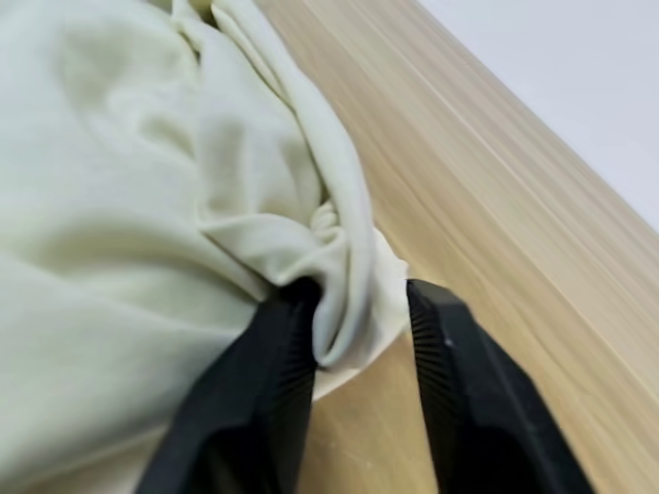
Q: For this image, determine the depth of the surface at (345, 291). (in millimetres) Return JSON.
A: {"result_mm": 77}
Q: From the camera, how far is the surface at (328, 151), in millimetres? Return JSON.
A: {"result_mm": 95}
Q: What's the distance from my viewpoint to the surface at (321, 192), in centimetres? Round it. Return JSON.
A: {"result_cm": 10}
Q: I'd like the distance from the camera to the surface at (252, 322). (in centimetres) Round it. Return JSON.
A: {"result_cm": 7}
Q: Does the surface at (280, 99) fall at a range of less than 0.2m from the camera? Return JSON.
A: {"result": true}
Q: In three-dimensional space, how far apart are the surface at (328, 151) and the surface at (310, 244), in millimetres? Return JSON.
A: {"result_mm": 33}
